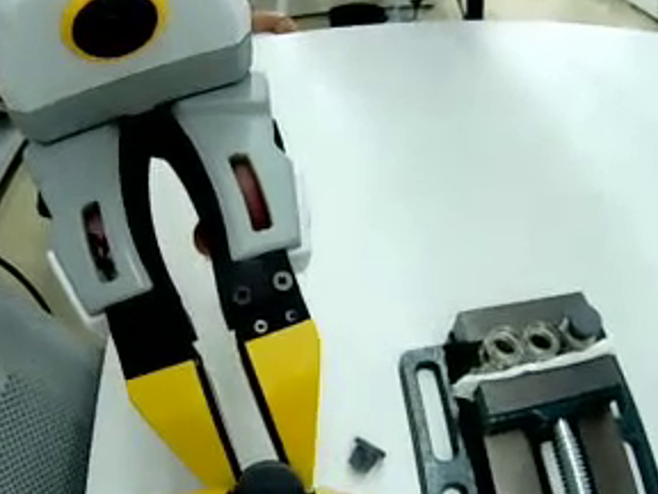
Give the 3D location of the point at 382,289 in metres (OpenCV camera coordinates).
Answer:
(0.036, 0.028, 0.318)

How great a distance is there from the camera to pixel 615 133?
43.2 cm

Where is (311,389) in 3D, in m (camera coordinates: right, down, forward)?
(-0.004, 0.039, 0.128)

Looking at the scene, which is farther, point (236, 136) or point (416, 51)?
point (416, 51)

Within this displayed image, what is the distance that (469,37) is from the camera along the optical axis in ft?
1.96

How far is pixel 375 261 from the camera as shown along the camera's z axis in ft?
1.09

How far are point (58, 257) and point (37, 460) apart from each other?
0.638 feet

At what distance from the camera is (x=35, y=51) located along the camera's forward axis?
9.9 centimetres

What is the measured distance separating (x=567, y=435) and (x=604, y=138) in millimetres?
342

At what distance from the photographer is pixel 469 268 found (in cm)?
32.5

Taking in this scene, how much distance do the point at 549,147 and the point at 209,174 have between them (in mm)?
375

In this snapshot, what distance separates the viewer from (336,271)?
1.085ft

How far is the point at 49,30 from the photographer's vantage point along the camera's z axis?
9.6 centimetres

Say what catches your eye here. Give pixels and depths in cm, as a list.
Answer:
- vise [533,444]: 21.6 cm
- small dark round rubber stopper [266,488]: 11.3 cm

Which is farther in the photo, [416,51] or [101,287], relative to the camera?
[416,51]

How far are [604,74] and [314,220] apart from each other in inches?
17.83

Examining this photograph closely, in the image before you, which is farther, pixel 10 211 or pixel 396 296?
pixel 10 211

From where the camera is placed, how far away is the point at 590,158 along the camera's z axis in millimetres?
404
